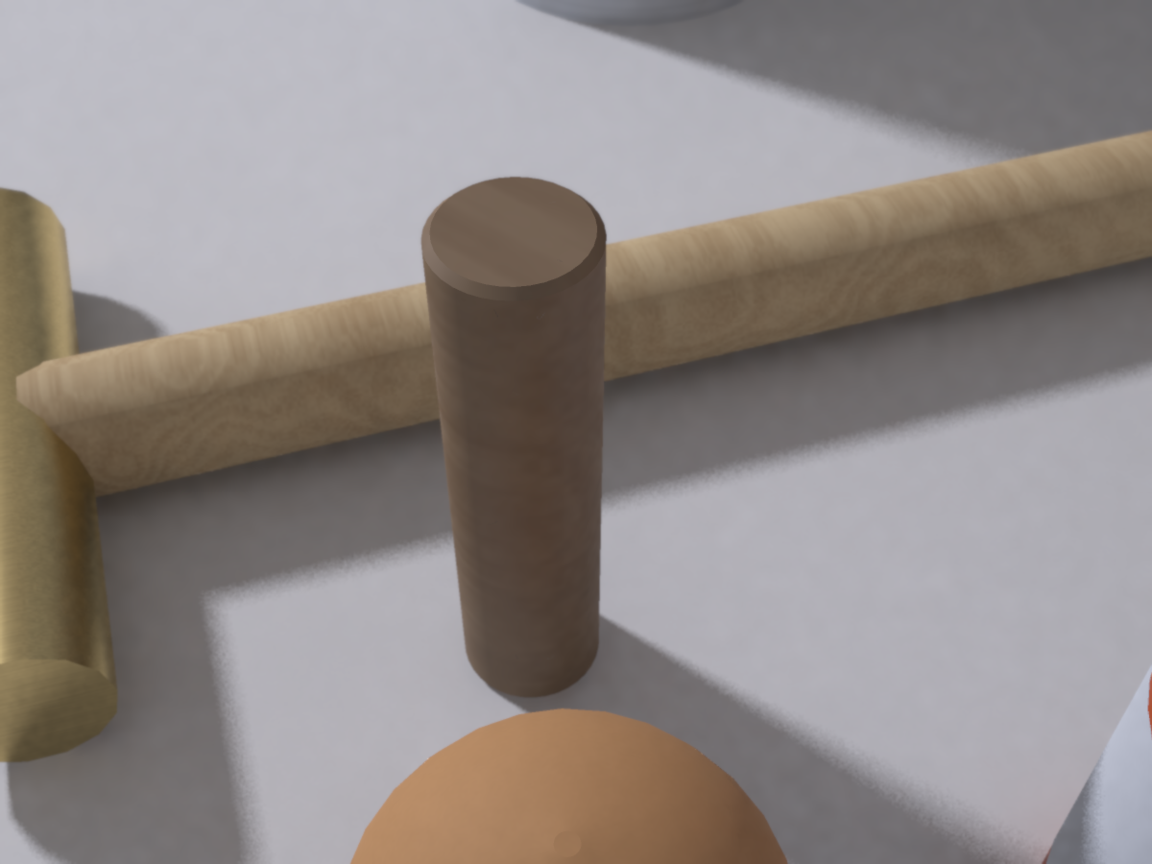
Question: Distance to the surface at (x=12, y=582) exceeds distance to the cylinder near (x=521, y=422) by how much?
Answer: Around 33 mm, I think.

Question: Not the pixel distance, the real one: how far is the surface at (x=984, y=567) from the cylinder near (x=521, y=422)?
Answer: 105 mm

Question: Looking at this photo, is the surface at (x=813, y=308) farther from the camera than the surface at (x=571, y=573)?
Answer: yes

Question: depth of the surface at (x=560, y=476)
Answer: The depth is 188 mm.

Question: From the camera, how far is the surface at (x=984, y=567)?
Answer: Estimated at 245 mm.

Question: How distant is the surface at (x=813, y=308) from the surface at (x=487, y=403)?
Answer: It's about 107 mm.

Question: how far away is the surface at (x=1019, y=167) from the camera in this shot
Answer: Estimated at 276 mm.

